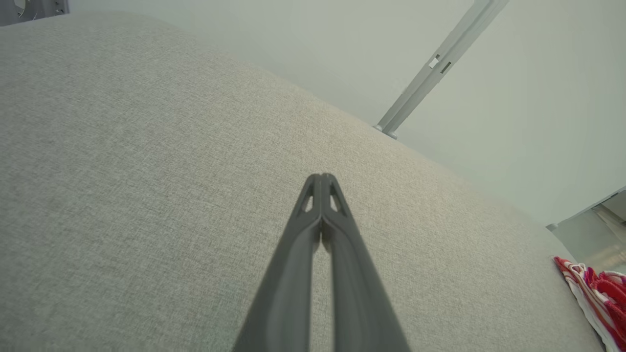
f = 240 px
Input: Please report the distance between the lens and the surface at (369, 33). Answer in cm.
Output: 59.9 centimetres
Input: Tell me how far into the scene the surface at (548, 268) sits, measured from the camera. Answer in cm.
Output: 36.9 centimetres
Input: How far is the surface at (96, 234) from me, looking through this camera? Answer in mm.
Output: 133 millimetres
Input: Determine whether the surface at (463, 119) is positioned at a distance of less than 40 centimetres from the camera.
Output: nope
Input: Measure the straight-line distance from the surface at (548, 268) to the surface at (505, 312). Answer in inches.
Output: 8.4 inches
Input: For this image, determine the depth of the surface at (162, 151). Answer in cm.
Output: 18.6 centimetres
